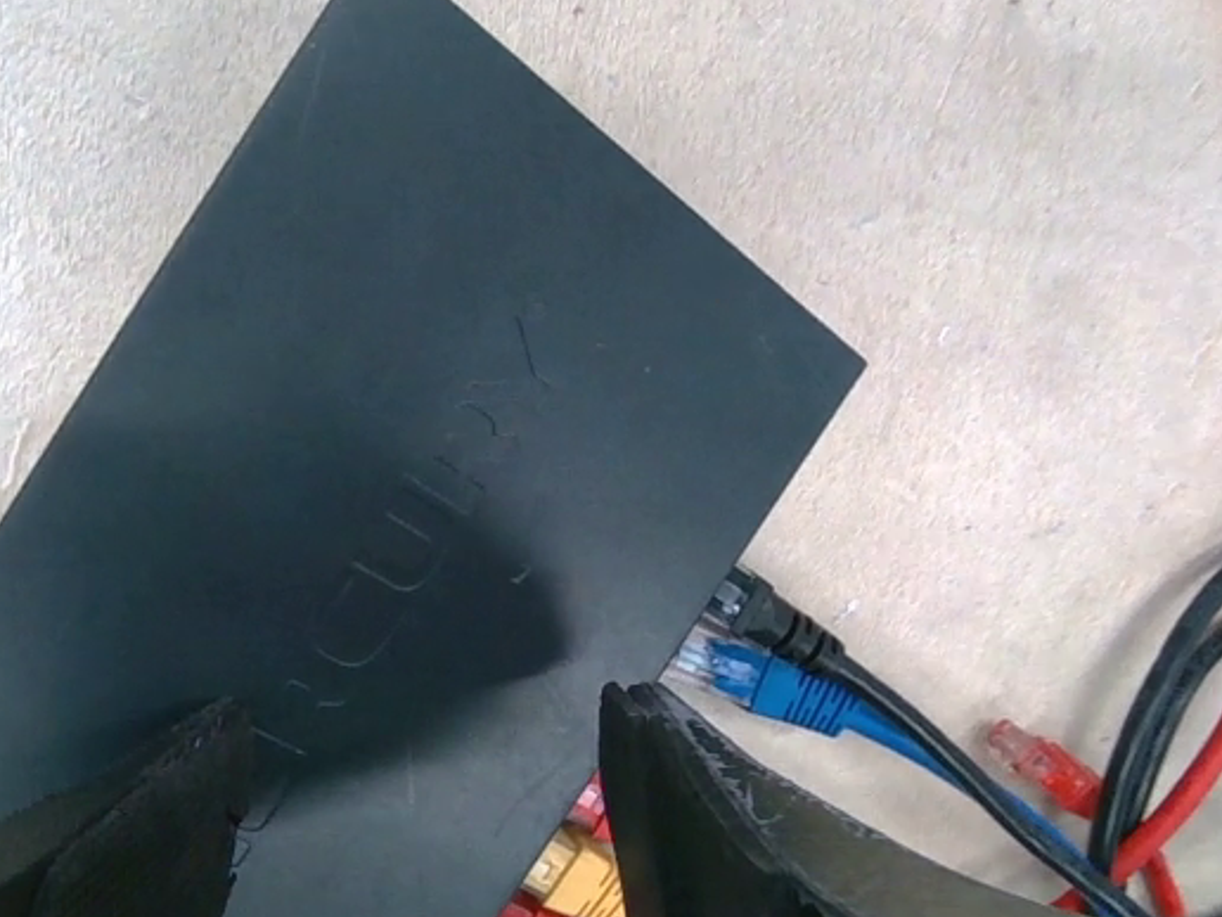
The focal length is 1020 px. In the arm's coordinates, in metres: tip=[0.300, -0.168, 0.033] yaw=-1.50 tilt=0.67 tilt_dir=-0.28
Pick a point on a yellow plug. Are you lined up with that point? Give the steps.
Yellow plug: pixel (574, 875)
Going straight down, the gripper lands at: (428, 691)
Offset right in the picture ≈ 0.030 m
Offset up in the picture ≈ -0.044 m
Picture right, in the arm's axes = (cos(yaw), sin(yaw)) = (cos(-1.50), sin(-1.50)) = (0.071, -0.997)
Picture up, in the arm's axes = (-sin(yaw), cos(yaw)) = (0.997, 0.071)
Move = offset right · picture right + offset up · picture up = 0.030 · (0.071, -0.997) + (-0.044) · (0.997, 0.071) = (-0.042, -0.033) m
New position = tip + move = (0.300, -0.168) + (-0.042, -0.033) = (0.258, -0.201) m
Distance to move = √((-0.042)² + (-0.033)²) = 0.053 m
Lined up (within 0.02 m)? 0.053 ≥ 0.02, so no
